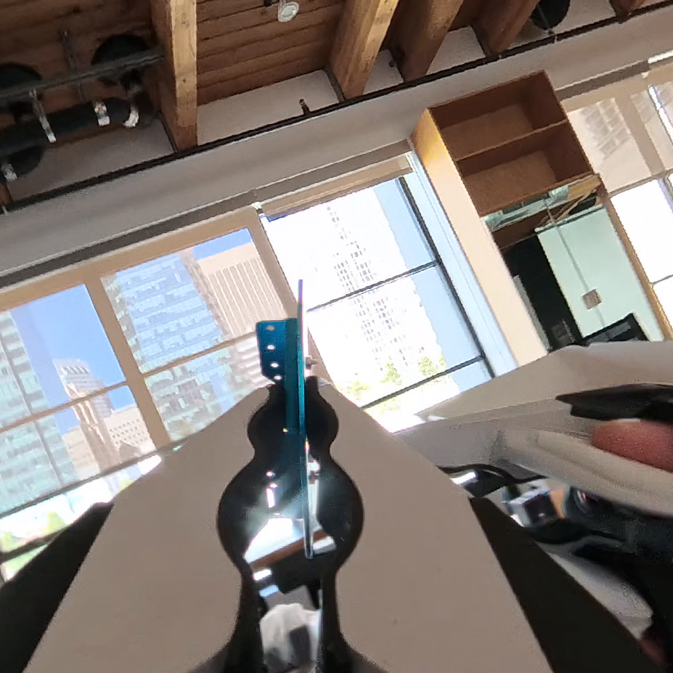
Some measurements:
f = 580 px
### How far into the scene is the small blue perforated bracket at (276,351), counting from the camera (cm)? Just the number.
14.2

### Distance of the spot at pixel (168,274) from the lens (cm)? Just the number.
414.0

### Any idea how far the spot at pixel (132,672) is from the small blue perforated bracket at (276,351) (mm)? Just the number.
88

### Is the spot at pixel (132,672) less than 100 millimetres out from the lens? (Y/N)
Y

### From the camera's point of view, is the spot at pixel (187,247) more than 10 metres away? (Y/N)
N

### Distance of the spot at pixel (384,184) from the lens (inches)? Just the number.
185.9

